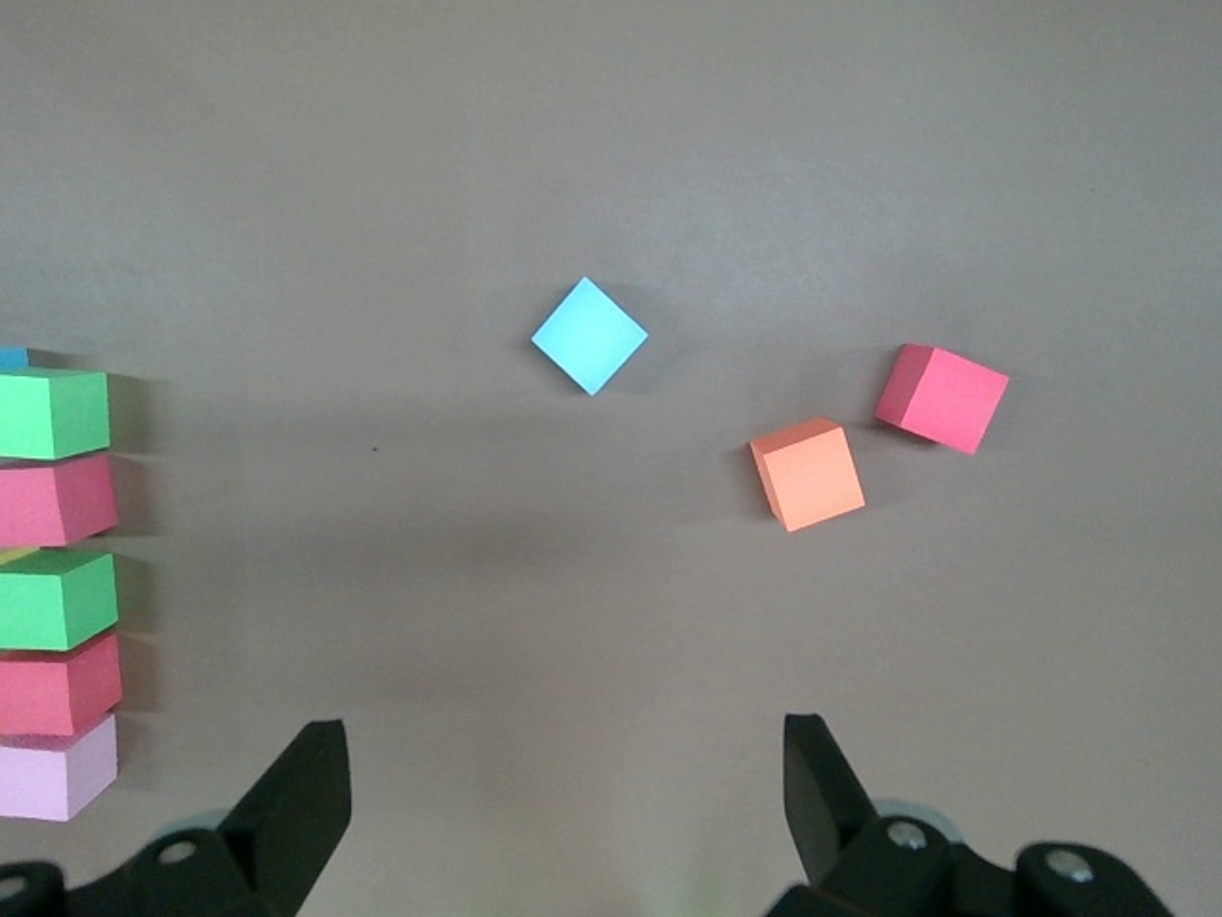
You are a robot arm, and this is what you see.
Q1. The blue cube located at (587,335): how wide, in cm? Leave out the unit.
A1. 6.0

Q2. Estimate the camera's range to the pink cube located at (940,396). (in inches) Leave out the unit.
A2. 20.9

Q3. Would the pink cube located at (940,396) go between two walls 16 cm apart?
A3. yes

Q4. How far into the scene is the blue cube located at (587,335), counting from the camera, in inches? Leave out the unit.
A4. 20.5

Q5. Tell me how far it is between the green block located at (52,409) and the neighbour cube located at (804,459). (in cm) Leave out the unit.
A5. 54.4

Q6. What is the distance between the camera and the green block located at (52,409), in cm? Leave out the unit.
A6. 52.8

